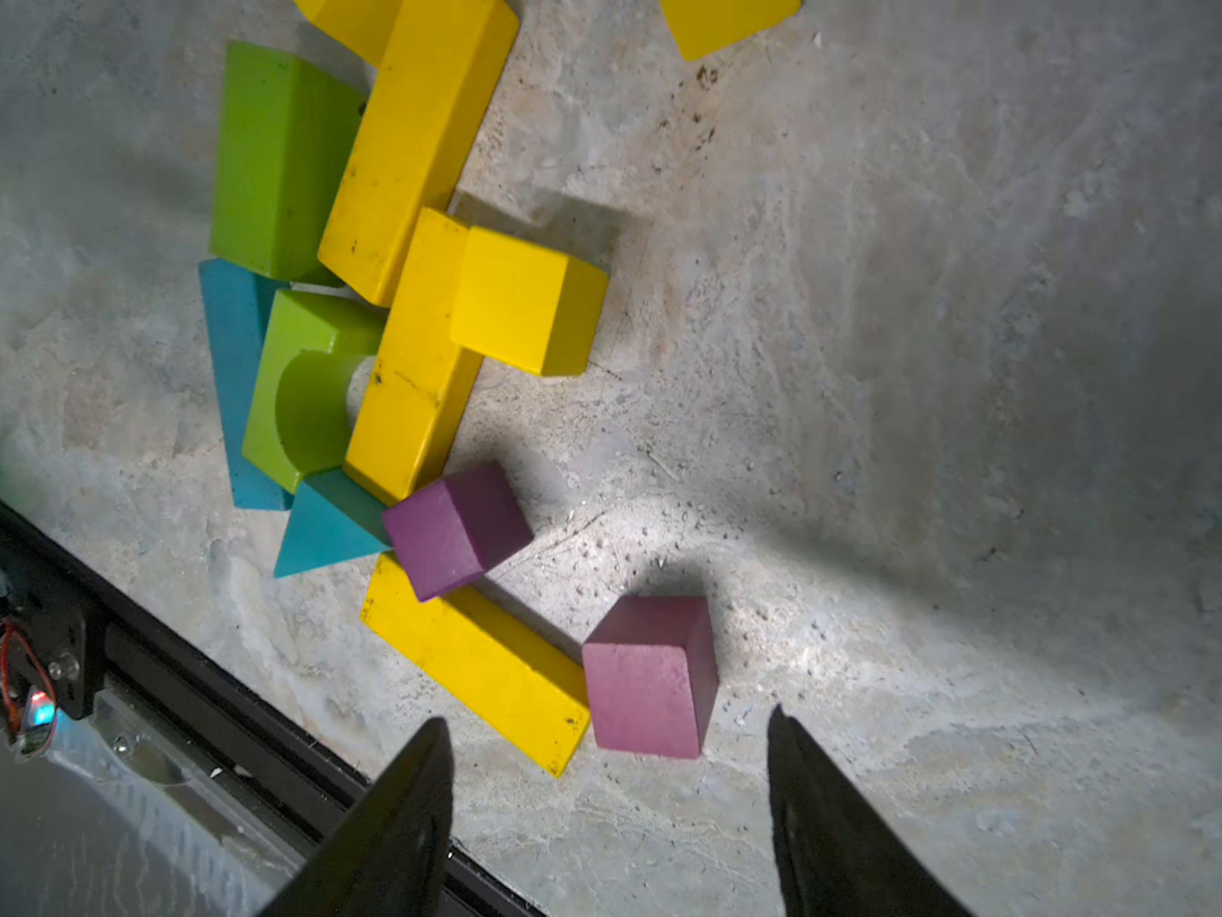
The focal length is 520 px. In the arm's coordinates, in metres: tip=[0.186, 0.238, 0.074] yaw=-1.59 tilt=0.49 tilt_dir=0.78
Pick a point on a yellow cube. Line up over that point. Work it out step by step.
Yellow cube: pixel (699, 36)
Spot straight below the gripper: (661, 634)
Gap right in the image ≈ 0.001 m
Gap up in the image ≈ 0.146 m
Image right, in the arm's axes = (cos(yaw), sin(yaw)) = (cos(-1.59), sin(-1.59)) = (-0.019, -1.000)
Image up, in the arm's axes = (-sin(yaw), cos(yaw)) = (1.000, -0.019)
Move = gap right · image right + gap up · image up = 0.001 · (-0.019, -1.000) + 0.146 · (1.000, -0.019) = (0.146, -0.004) m
Target = tip + move = (0.186, 0.238) + (0.146, -0.004) = (0.332, 0.234) m
Length of the move = √(0.146² + (-0.004)²) = 0.146 m
Lined up to begin with (within 0.02 m)? 0.146 ≥ 0.02, so no
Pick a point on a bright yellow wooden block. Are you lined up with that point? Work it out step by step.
Bright yellow wooden block: pixel (470, 644)
Spot straight below the gripper: (661, 634)
Gap right in the image ≈ -0.069 m
Gap up in the image ≈ -0.020 m
Image right, in the arm's axes = (cos(yaw), sin(yaw)) = (cos(-1.59), sin(-1.59)) = (-0.019, -1.000)
Image up, in the arm's axes = (-sin(yaw), cos(yaw)) = (1.000, -0.019)
Move = gap right · image right + gap up · image up = -0.069 · (-0.019, -1.000) + (-0.020) · (1.000, -0.019) = (-0.019, 0.069) m
Target = tip + move = (0.186, 0.238) + (-0.019, 0.069) = (0.167, 0.307) m
Length of the move = √((-0.019)² + 0.069²) = 0.072 m
Lined up (within 0.02 m)? 0.072 ≥ 0.02, so no
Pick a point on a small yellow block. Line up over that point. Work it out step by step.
Small yellow block: pixel (531, 294)
Spot straight below the gripper: (661, 634)
Gap right in the image ≈ -0.036 m
Gap up in the image ≈ 0.083 m
Image right, in the arm's axes = (cos(yaw), sin(yaw)) = (cos(-1.59), sin(-1.59)) = (-0.019, -1.000)
Image up, in the arm's axes = (-sin(yaw), cos(yaw)) = (1.000, -0.019)
Move = gap right · image right + gap up · image up = -0.036 · (-0.019, -1.000) + 0.083 · (1.000, -0.019) = (0.084, 0.034) m
Target = tip + move = (0.186, 0.238) + (0.084, 0.034) = (0.270, 0.272) m
Length of the move = √(0.084² + 0.034²) = 0.091 m
Lined up to begin with (within 0.02 m)? 0.091 ≥ 0.02, so no
